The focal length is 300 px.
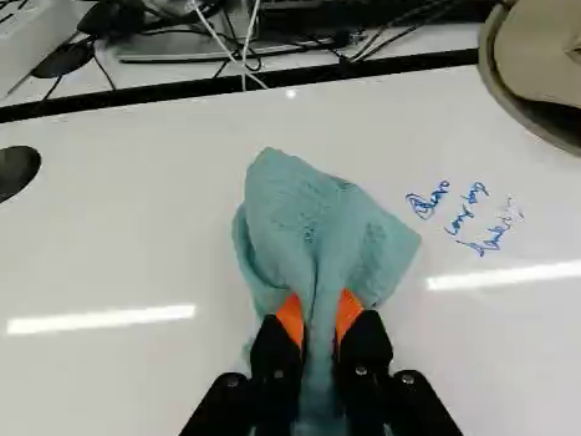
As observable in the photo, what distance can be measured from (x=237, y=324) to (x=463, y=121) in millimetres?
303

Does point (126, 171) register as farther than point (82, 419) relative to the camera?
Yes

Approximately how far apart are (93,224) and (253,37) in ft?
0.99

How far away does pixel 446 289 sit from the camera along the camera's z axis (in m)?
0.20

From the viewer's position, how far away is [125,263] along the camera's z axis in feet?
0.82

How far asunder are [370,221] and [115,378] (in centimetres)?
19.5

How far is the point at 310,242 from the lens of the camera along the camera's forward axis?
0.518ft

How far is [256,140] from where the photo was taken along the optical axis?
327 millimetres

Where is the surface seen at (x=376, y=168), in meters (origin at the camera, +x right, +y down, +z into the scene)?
(0.083, -0.047, 0.286)

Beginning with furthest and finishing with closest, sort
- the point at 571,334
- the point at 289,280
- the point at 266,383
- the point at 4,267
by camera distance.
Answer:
the point at 4,267 → the point at 571,334 → the point at 289,280 → the point at 266,383

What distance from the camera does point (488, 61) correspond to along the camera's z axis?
36.2cm

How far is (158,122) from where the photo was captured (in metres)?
0.36

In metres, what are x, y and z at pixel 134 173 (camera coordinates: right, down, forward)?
(-0.152, -0.042, 0.315)

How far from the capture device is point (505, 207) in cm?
24.2

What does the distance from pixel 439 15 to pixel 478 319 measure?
40.5cm

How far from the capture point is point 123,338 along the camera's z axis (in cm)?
21.1

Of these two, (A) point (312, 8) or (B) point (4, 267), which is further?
(A) point (312, 8)
